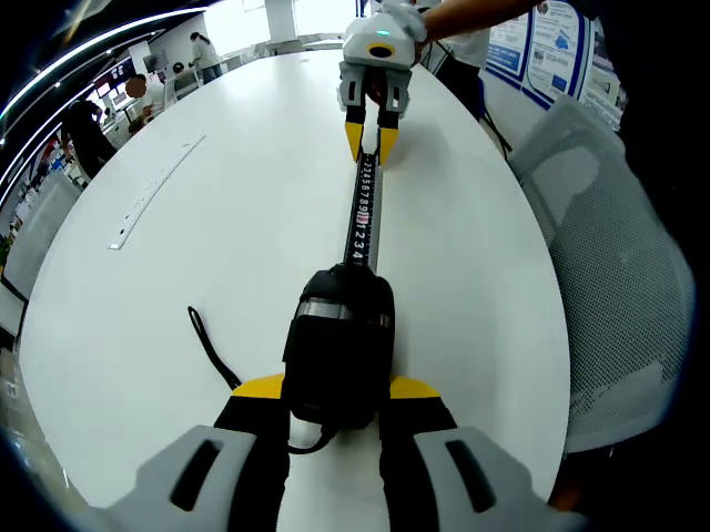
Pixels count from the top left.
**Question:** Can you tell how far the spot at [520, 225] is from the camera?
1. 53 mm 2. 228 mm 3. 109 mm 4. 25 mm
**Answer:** 2.

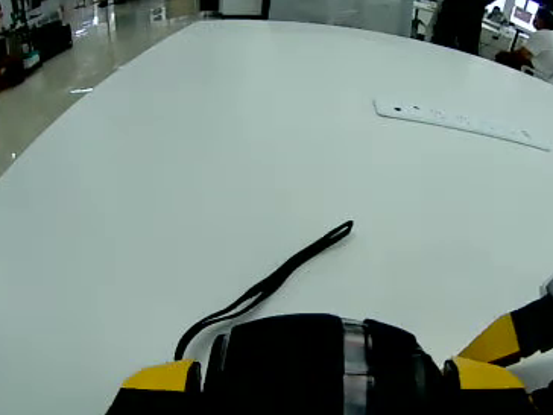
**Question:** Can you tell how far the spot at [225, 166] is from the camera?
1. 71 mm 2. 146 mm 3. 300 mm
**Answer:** 3.

